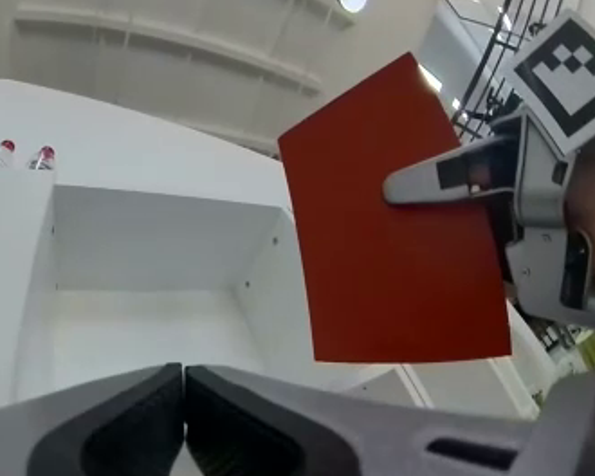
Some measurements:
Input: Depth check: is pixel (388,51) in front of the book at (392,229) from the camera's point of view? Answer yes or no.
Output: no
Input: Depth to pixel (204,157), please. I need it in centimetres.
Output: Its depth is about 124.0 cm.
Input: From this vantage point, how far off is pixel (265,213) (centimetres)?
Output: 51.5 cm from the camera.
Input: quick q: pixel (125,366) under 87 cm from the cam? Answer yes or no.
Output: yes
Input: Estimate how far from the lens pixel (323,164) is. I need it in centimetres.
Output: About 28.6 cm.
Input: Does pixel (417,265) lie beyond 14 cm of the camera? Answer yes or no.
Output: yes
